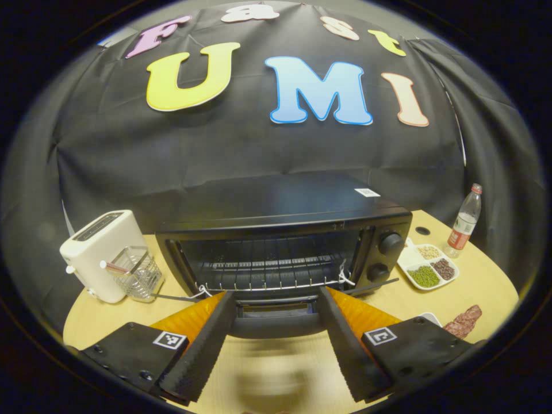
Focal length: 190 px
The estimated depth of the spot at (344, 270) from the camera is 29 cm.
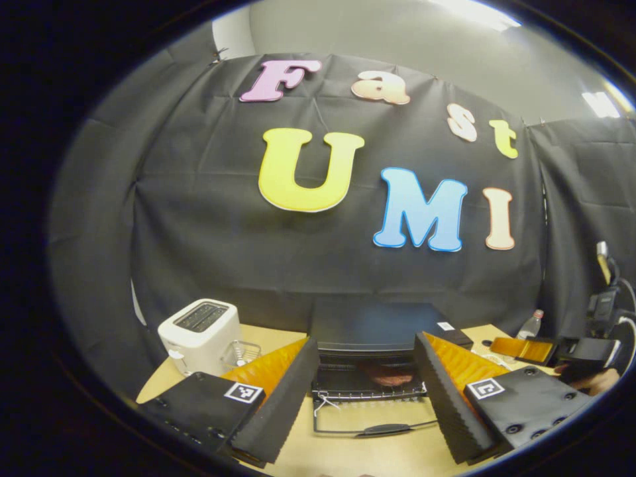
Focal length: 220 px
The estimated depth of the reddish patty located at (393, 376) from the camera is 34 cm.
